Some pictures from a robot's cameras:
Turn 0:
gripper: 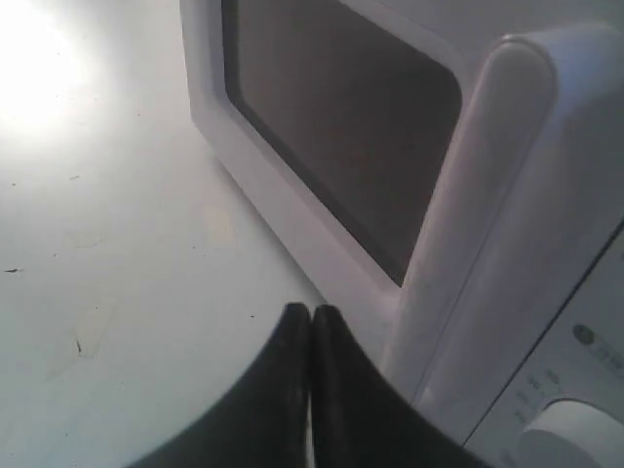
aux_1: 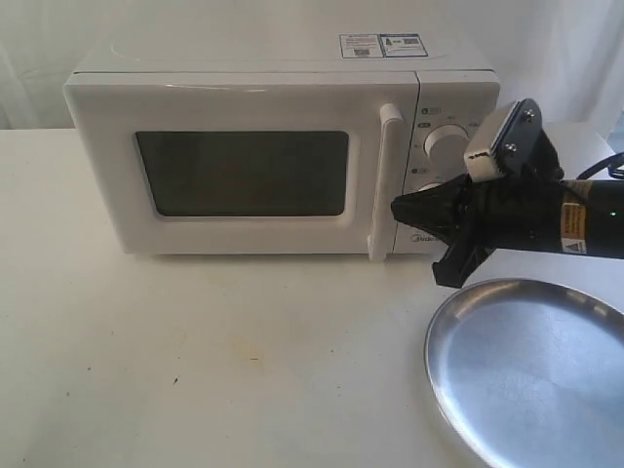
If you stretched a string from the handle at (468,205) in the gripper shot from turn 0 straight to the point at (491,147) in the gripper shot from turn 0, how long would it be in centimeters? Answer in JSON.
{"result_cm": 1.7}
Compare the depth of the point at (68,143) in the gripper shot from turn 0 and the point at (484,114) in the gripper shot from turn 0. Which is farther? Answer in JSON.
{"result": "point at (68,143) in the gripper shot from turn 0"}
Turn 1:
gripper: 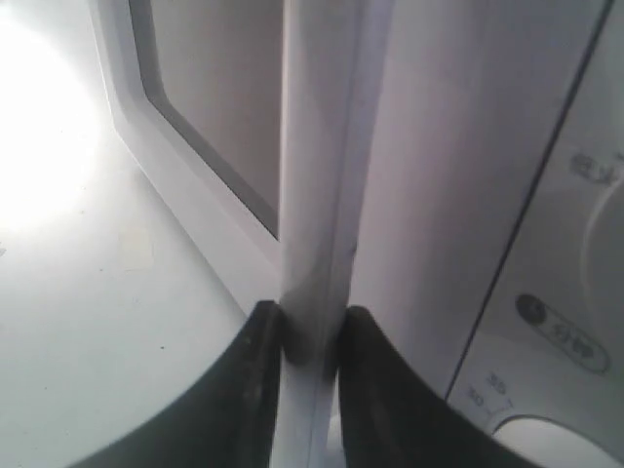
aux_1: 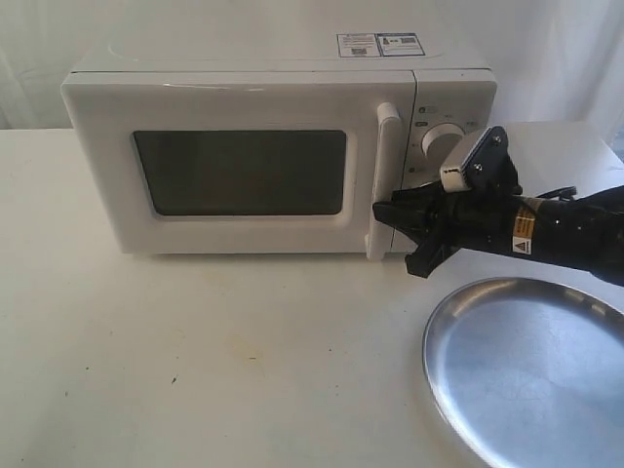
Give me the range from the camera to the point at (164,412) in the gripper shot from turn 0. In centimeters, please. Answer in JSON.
{"result_cm": 25.1}
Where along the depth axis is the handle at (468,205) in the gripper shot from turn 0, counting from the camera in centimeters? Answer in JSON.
{"result_cm": 12.3}
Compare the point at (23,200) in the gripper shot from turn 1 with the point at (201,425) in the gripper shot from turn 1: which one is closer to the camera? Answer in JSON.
{"result": "point at (201,425) in the gripper shot from turn 1"}
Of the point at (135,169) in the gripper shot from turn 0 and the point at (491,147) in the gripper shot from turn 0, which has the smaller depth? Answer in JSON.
{"result": "point at (491,147) in the gripper shot from turn 0"}
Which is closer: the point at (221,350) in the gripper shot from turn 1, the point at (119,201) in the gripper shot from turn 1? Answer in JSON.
{"result": "point at (221,350) in the gripper shot from turn 1"}
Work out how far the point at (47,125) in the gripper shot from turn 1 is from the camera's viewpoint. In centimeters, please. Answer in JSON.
{"result_cm": 42.3}
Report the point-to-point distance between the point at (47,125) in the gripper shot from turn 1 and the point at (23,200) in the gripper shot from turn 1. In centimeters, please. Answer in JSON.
{"result_cm": 11.6}
